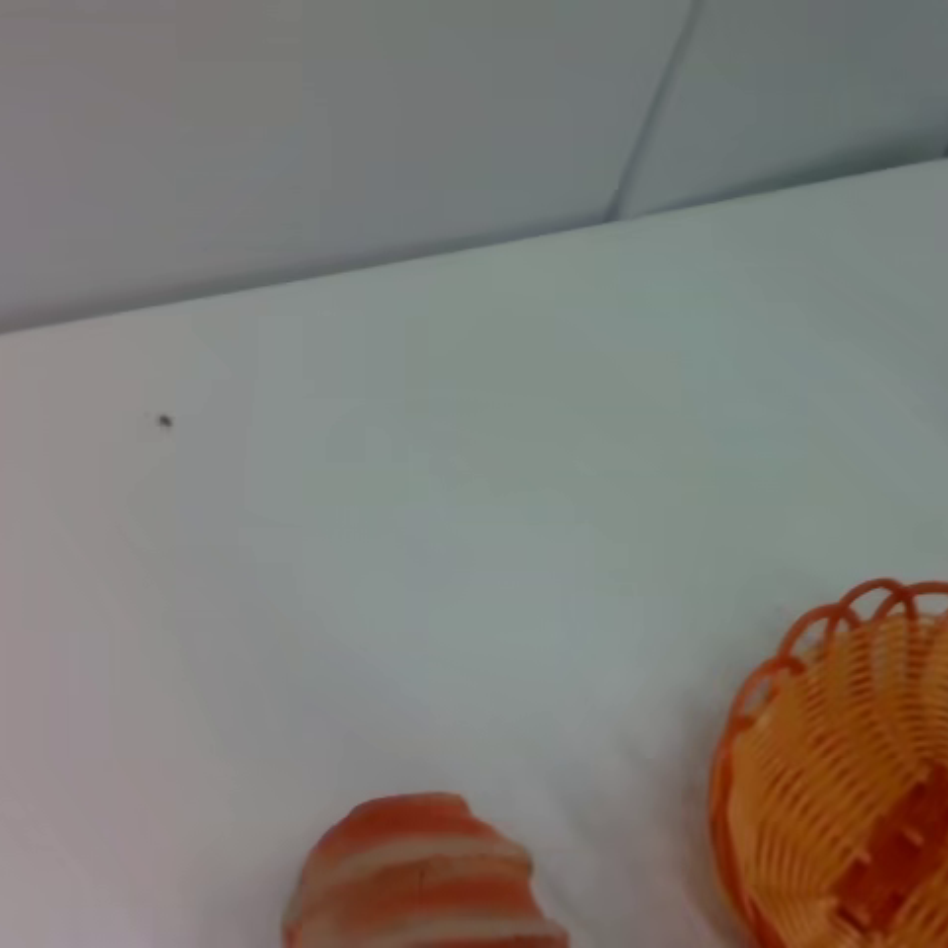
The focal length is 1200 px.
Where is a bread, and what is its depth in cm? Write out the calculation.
Pixel: (419, 889)
Endpoints: (303, 870), (530, 870)
Span in pixels = 530 - 303 = 227 px
Actual span ≈ 5.3 cm
Depth = focal length × actual span / span in pixels = 1200 × 5.3 / 227 = 28.0 cm
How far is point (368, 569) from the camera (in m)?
0.39
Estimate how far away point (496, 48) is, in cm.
47.9
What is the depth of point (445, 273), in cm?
52.2
